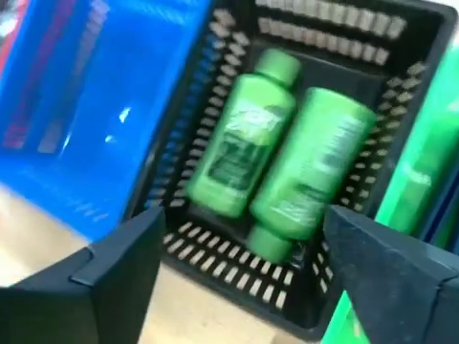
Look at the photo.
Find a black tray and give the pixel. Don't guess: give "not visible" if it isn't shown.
(338, 28)

